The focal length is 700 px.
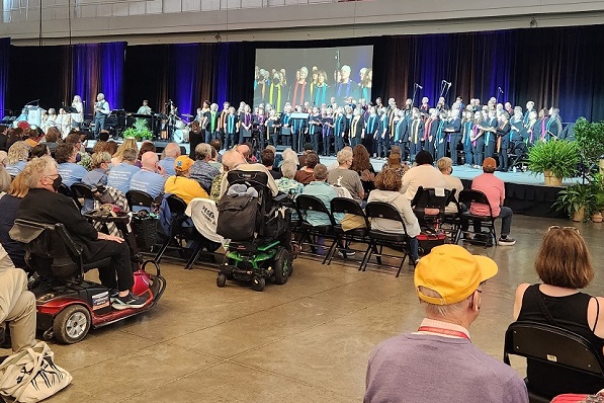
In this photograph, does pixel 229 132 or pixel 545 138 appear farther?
pixel 229 132

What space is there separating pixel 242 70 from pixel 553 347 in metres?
20.1

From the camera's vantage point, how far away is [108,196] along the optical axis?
538 cm

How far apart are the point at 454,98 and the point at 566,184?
23.0 ft

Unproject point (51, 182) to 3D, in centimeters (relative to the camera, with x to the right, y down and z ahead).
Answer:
(-153, -11, 428)

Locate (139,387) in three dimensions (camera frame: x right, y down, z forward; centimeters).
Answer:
(-87, 99, 376)

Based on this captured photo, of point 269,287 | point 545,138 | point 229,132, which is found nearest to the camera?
point 269,287

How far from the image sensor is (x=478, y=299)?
6.47ft

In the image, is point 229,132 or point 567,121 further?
point 229,132

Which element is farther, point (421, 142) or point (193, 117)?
point (193, 117)

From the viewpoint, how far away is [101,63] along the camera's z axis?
24.8 metres

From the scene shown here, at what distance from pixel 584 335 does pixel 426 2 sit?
613 inches

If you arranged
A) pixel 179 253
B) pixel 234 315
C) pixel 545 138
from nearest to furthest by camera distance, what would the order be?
pixel 234 315 < pixel 179 253 < pixel 545 138

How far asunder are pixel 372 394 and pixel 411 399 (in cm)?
14

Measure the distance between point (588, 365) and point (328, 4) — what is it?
17503mm

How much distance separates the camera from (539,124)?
15470mm

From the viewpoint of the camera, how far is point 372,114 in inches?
705

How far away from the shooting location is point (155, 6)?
937 inches

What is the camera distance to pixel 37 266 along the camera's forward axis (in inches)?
172

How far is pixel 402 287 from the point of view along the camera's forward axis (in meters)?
6.30

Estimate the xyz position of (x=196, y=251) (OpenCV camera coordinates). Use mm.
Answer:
(-1029, 490, 6857)

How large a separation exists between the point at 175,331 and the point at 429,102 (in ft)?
50.0

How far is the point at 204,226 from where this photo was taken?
6446 millimetres
